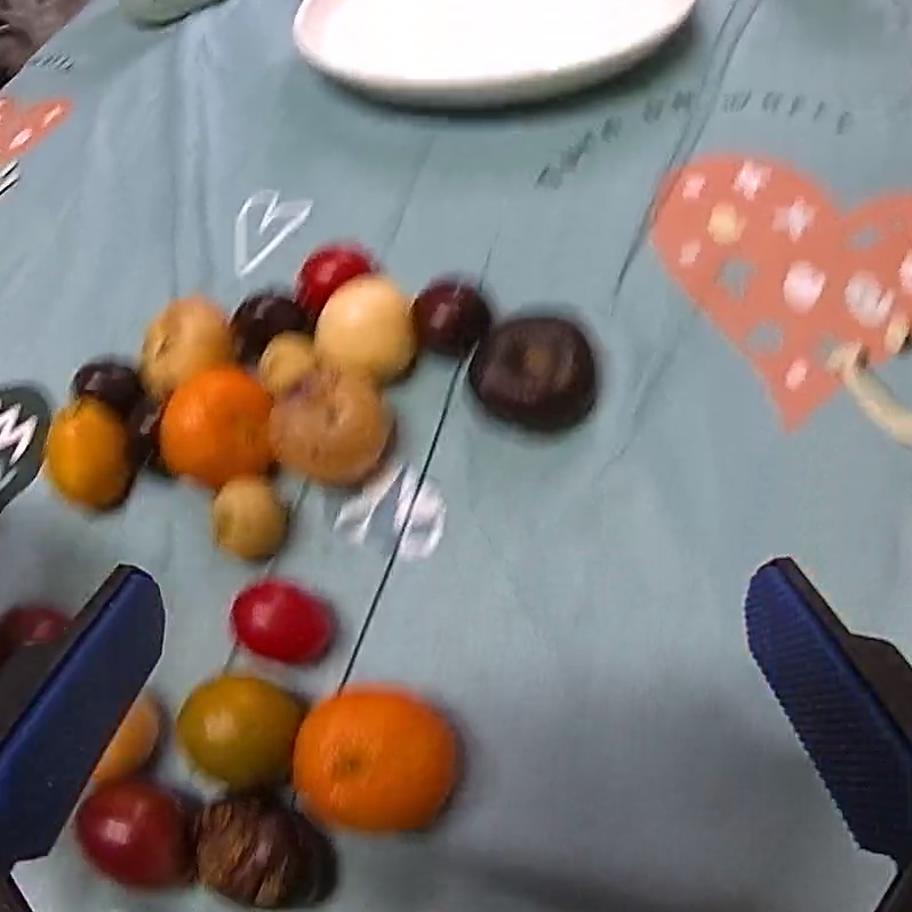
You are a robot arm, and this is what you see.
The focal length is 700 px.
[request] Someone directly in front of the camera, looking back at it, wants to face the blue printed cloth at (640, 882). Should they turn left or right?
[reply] left
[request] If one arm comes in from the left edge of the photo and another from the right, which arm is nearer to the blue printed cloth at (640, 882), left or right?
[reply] right
